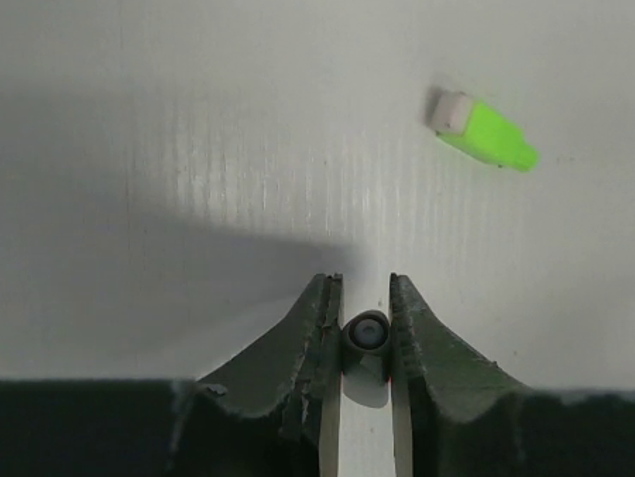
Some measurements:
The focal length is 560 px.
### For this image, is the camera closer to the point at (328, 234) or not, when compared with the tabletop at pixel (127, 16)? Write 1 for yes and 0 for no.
0

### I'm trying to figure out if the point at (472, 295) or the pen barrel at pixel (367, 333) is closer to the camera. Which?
the pen barrel at pixel (367, 333)

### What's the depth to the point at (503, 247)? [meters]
around 0.186m

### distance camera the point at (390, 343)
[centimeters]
around 11.7cm

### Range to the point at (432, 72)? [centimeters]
around 15.7cm

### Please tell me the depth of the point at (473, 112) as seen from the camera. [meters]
around 0.152m

